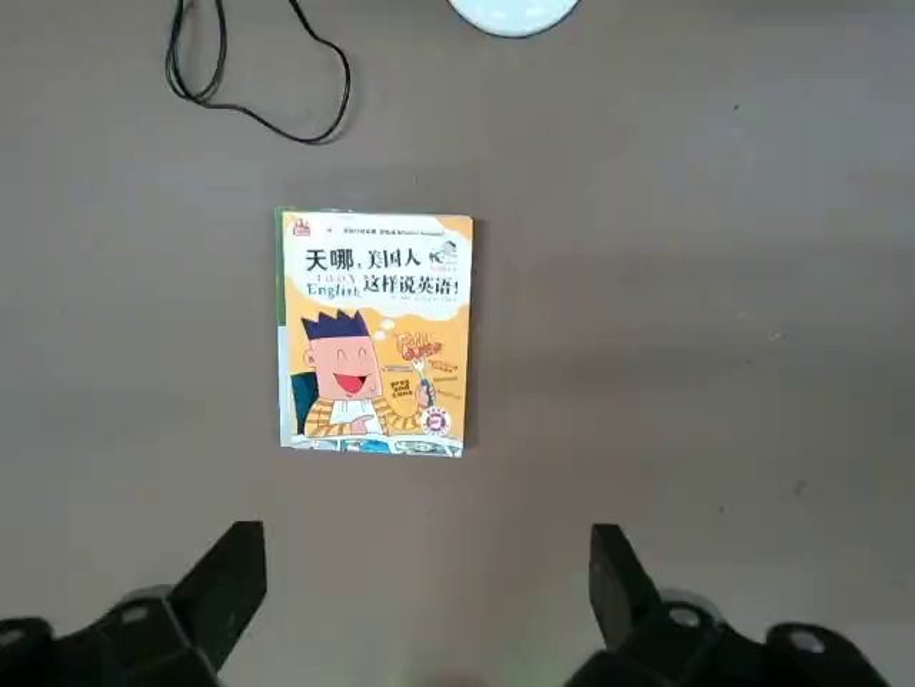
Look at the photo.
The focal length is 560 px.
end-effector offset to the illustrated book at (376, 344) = left by 7.9 centimeters / up by 0.9 centimeters / forward by 38.3 centimeters
